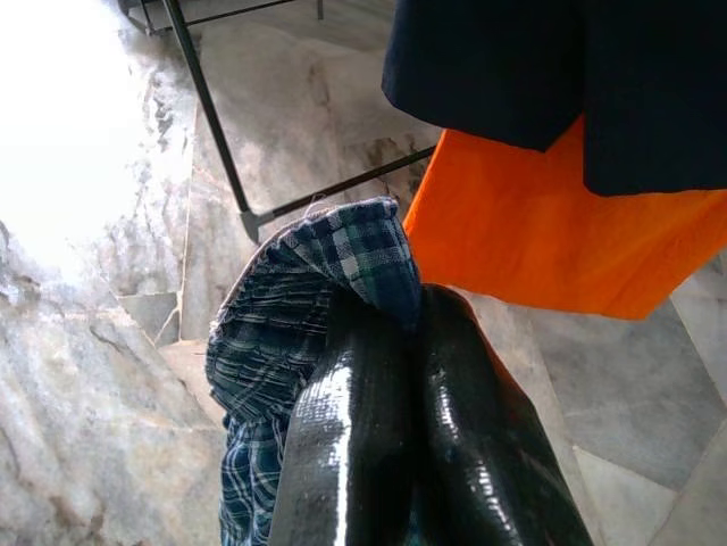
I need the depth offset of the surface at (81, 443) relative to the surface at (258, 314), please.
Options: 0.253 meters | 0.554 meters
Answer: 0.554 meters
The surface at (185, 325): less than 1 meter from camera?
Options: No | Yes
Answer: Yes
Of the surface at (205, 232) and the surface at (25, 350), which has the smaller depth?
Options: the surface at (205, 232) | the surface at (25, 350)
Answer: the surface at (25, 350)
